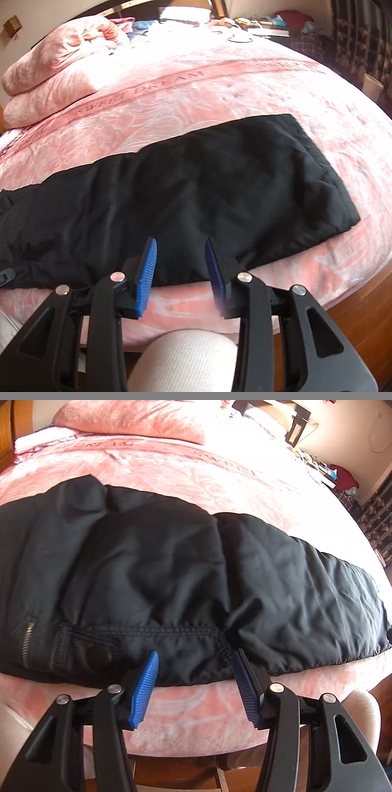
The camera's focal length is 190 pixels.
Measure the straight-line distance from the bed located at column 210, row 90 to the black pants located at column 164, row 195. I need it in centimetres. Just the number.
30.4
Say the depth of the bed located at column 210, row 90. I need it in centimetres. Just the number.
37.5
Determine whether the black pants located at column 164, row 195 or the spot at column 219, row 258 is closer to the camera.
spot at column 219, row 258
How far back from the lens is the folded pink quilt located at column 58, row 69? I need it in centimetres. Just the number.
44.0
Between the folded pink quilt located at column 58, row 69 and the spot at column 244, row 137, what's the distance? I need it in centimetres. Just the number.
75.5
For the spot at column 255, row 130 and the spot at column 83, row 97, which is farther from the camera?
spot at column 83, row 97
